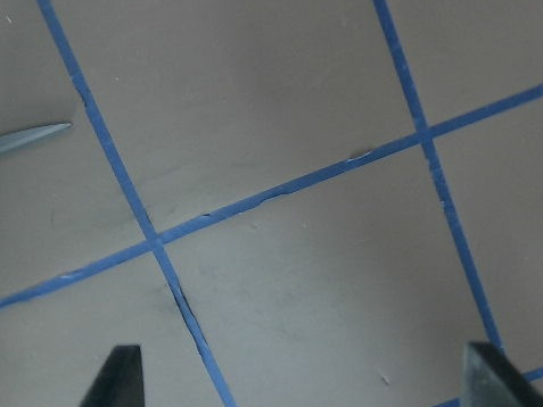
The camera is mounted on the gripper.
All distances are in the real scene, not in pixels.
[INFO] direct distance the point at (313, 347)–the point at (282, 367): 1.3 inches
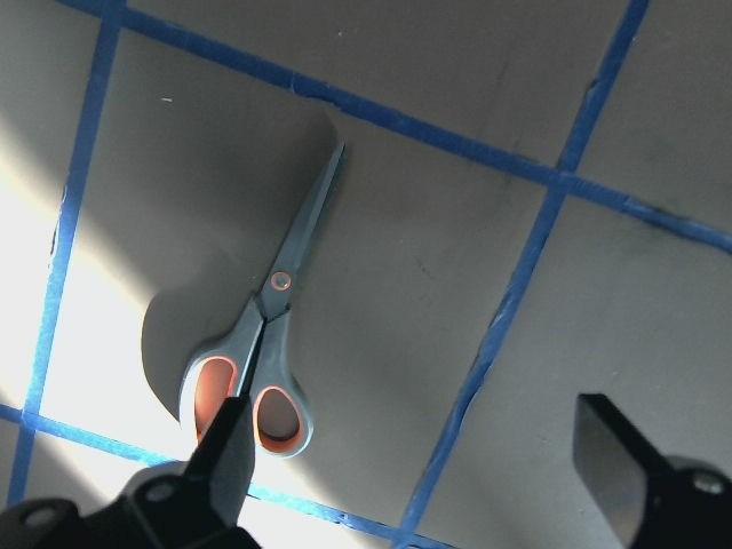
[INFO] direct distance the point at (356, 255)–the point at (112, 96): 5.8 inches
